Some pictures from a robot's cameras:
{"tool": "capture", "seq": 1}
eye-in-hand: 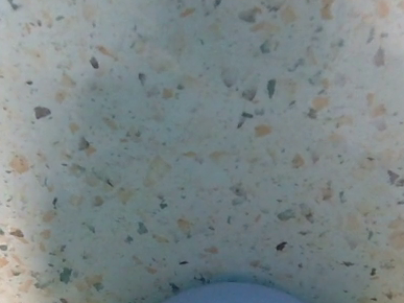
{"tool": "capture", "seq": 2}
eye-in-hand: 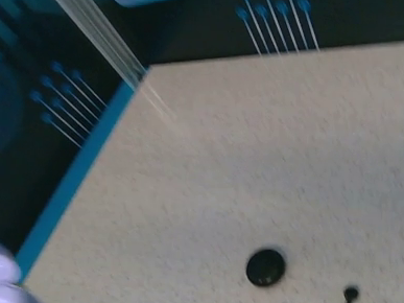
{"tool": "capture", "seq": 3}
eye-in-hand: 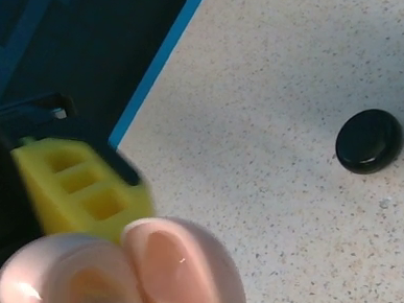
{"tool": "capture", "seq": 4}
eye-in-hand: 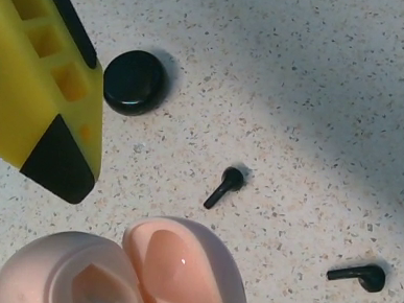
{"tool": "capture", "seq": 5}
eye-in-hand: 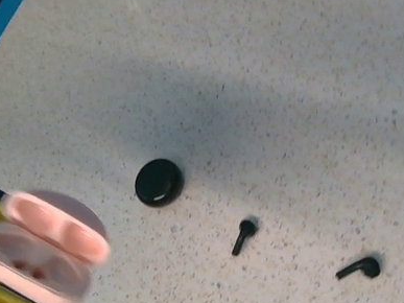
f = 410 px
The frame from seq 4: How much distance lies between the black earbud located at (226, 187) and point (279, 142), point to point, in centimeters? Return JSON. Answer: {"answer_cm": 4.9}
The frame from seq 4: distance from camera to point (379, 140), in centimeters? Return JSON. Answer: {"answer_cm": 25.7}
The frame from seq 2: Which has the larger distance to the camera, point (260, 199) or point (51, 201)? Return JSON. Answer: {"answer": "point (51, 201)"}
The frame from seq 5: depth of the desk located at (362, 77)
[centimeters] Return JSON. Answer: {"answer_cm": 36.3}
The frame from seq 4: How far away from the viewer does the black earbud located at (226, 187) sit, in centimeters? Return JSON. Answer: {"answer_cm": 26.1}
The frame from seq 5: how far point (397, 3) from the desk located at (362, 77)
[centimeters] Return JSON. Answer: {"answer_cm": 8.1}
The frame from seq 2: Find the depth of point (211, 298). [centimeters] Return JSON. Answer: {"answer_cm": 49.9}
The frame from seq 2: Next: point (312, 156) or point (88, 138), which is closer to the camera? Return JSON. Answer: {"answer": "point (312, 156)"}
